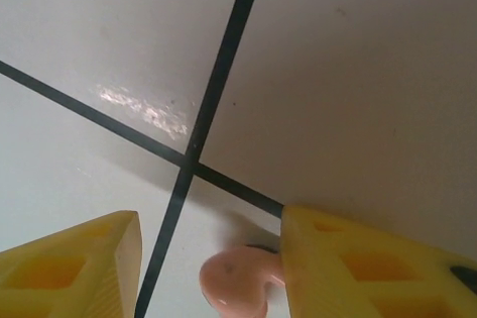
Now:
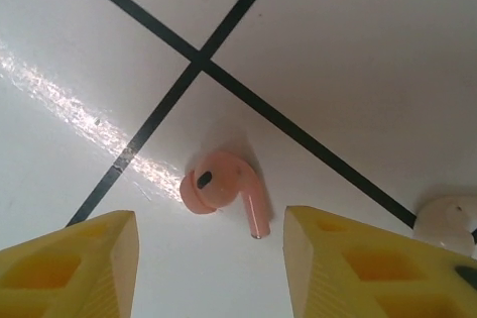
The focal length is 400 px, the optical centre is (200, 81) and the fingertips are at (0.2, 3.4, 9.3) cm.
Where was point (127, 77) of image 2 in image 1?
[130, 193]
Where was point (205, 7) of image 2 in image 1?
[175, 108]
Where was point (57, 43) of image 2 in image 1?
[67, 169]
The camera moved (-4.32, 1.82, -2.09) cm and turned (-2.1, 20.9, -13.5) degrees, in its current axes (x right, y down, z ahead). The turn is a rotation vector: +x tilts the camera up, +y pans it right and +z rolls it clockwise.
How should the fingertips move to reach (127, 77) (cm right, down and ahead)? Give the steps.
Match in image 1: (130, 193)
Lens distortion: small
Corrected for the turn = (130, 193) rotated by (2.1, -20.9, 13.5) degrees = (-64, 153)
Shift in x = -64 - 127 = -191 px
Pixels from centre = -64 - 200 = -264 px
Depth = (focal length * move right - pixels from centre * move ahead) / shift = (400 * (-4.32) - (-264) * (-2.09)) / (-191) = (-1728 - 551.76) / (-191) = -2279.76 / (-191) = 11.9 cm
Right of the camera = (x - centre x) * depth / focal length = (127 - 200) * 11.9 / 400 = -2.2 cm
Down from the camera = (y - centre y) * depth / focal length = (77 - 81) * 11.9 / 400 = -0.1 cm
From the fingertips = (right, down, depth) - fingertips = (-2.2, -0.1, 11.9) - (0.2, 3.4, 9.3) = (-2.4, -3.5, 2.6) cm
Would closing now pinch that exact spot? no
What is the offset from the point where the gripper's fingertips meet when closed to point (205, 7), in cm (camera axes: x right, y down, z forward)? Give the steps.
Match in image 1: (175, 108)
Lens distortion: small
Corrected for the turn = (175, 108) rotated by (2.1, -20.9, 13.5) degrees = (15, 70)
Shift in x = 15 - 205 = -190 px
Pixels from centre = 15 - 200 = -185 px
Depth = (focal length * move right - pixels from centre * move ahead) / shift = (400 * (-4.32) - (-185) * (-2.09)) / (-190) = (-1728 - 386.65) / (-190) = -2114.65 / (-190) = 11.1 cm
Right of the camera = (x - centre x) * depth / focal length = (205 - 200) * 11.1 / 400 = 0.1 cm
Down from the camera = (y - centre y) * depth / focal length = (7 - 81) * 11.1 / 400 = -2.1 cm
From the fingertips = (right, down, depth) - fingertips = (0.1, -2.1, 11.1) - (0.2, 3.4, 9.3) = (-0.1, -5.5, 1.8) cm
Would closing now pinch that exact spot? no
